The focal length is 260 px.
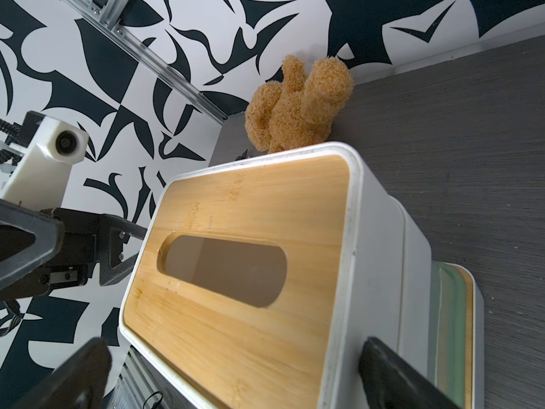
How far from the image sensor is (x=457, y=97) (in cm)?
42.6

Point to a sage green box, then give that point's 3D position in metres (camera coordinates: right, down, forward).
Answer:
(444, 320), at (0.133, 0.085, 0.230)

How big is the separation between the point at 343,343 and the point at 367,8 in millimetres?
518

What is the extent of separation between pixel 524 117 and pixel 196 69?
68.6 cm

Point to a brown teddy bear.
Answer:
[298,113]

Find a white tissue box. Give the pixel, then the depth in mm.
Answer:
(241,206), 156 mm

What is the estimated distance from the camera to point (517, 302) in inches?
12.37

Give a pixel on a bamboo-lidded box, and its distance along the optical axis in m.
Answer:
(470, 328), 0.249 m

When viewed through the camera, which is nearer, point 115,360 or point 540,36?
point 540,36

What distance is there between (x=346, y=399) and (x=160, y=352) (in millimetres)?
113

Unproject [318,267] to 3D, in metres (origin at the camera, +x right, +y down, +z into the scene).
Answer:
(0.017, 0.023, 0.108)

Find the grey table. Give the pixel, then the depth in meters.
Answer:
(505,145), 0.370 meters

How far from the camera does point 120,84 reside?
66.0 cm

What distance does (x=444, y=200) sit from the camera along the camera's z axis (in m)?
0.39

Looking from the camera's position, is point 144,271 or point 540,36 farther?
point 540,36

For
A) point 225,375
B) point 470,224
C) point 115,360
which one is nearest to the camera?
point 225,375

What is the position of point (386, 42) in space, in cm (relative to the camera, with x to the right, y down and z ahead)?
(20.2, -27.4, 50.3)

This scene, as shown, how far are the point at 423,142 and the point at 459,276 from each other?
235mm

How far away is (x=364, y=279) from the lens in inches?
4.14

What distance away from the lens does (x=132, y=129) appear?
27.34 inches

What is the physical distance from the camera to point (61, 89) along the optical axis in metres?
0.56

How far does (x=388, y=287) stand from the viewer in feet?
0.40
